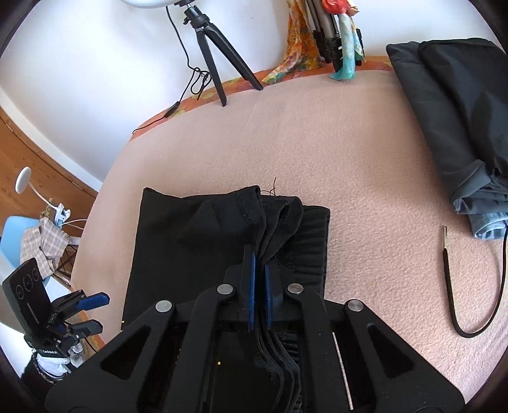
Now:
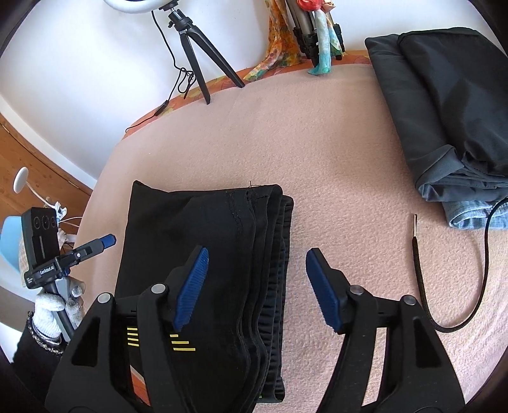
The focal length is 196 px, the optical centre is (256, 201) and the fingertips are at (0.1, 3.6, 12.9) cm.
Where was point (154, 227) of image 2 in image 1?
[167, 234]
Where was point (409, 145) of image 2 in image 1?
[442, 158]
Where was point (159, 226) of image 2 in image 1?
[172, 232]
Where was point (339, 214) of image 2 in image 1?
[376, 227]
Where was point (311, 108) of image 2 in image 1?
[339, 114]
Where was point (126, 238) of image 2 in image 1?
[137, 245]
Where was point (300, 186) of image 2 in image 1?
[334, 197]
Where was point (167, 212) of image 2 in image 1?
[180, 218]
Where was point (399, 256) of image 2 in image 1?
[431, 267]
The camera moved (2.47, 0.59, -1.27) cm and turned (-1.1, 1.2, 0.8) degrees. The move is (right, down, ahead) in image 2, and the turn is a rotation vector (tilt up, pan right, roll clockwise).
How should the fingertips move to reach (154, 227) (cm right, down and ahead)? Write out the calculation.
In image 1: (167, 234)
Lens distortion: too large to triangulate
Estimated depth ≈ 20.7 cm
Right of the camera ≈ -11.9 cm
Down from the camera ≈ 3.1 cm
Offset = (right, down, depth) − fingertips = (-11.9, 3.1, 20.7) − (0.1, 3.6, 12.9) = (-12.0, -0.5, 7.8) cm
Between the fingers? no
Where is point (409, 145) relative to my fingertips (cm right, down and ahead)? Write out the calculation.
In image 1: (442, 158)
Lens distortion: too large to triangulate
Estimated depth ≈ 11.1 cm
Right of the camera ≈ 11.7 cm
Down from the camera ≈ -4.3 cm
Offset = (right, down, depth) − fingertips = (11.7, -4.3, 11.1) − (0.1, 3.6, 12.9) = (11.6, -7.9, -1.8) cm
Between the fingers? no
